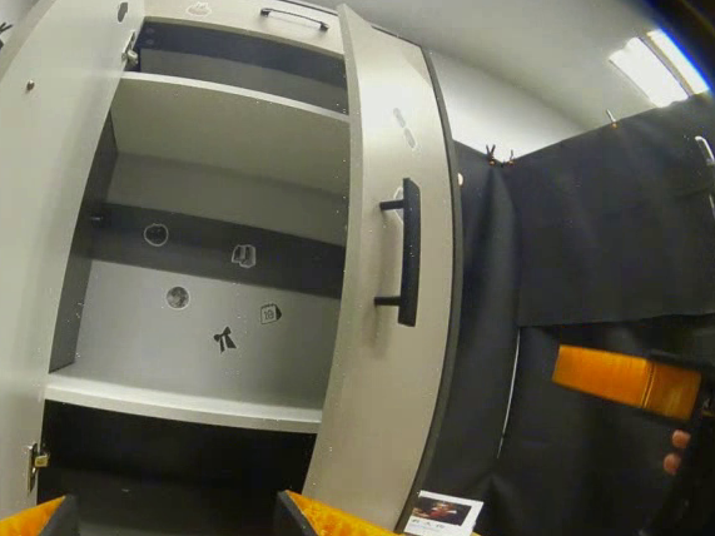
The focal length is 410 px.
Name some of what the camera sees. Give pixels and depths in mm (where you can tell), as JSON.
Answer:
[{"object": "black handle", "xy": [411, 249]}, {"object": "small card stand", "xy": [438, 519]}, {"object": "cabinet shelves", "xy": [188, 403], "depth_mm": 403}]

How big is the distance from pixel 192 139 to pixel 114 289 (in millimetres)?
320

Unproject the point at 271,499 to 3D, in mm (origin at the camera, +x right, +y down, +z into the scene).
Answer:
(-114, 442, 579)

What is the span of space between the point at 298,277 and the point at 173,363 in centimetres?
29.2

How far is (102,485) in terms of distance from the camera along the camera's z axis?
1.428 feet

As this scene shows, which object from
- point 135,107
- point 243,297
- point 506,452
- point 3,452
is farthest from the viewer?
point 506,452

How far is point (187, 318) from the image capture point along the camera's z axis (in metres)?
0.64

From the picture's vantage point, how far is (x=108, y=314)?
1.888 feet

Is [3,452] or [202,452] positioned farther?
[202,452]

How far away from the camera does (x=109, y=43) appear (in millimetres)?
304

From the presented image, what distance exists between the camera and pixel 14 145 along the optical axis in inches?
6.16

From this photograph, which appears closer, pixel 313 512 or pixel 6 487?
pixel 313 512

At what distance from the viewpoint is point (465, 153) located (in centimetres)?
139.9

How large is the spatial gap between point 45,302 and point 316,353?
1.800 ft

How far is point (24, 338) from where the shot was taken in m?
0.23

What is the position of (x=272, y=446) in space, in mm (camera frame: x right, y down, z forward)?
(-137, 369, 668)

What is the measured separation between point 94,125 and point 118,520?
55.2cm

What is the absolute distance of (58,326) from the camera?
388 millimetres
